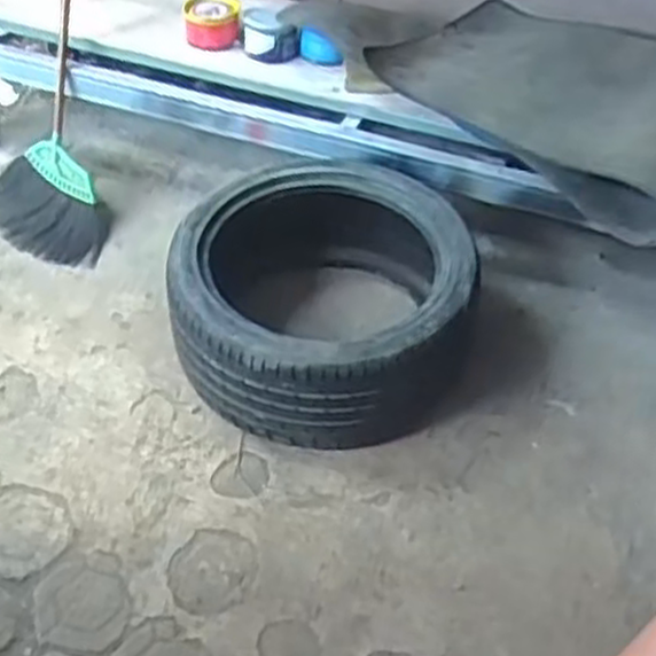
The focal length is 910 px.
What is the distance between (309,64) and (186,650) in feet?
4.209

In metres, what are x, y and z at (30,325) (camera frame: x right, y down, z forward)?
(-0.666, -0.004, 2.021)

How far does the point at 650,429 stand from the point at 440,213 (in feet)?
2.000

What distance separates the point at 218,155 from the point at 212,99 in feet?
0.976

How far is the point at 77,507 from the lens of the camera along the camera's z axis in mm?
1685

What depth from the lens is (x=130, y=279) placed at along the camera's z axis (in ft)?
6.980

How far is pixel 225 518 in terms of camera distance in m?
1.670

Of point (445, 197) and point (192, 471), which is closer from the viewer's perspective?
point (192, 471)

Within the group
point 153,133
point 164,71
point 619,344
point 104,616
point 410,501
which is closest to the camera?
point 104,616

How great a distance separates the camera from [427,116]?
6.474 ft

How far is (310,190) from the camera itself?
6.520 feet

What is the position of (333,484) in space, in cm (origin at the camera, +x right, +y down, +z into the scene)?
(1.0, 30.7, 175.6)

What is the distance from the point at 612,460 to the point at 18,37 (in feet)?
5.552

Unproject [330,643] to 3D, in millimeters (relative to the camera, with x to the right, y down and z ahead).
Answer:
(5, 544, 1523)

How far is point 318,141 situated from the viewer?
6.707 ft

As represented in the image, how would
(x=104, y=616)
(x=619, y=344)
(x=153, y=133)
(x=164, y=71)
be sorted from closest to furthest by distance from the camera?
(x=104, y=616) → (x=619, y=344) → (x=164, y=71) → (x=153, y=133)

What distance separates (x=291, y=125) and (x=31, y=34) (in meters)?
0.714

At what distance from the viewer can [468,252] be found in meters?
1.803

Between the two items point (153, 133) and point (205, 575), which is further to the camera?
point (153, 133)

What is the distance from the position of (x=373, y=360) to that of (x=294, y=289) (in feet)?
1.683

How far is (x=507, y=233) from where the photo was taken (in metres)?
2.168

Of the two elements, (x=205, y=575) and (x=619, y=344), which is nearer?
(x=205, y=575)

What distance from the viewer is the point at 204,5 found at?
218.4 cm
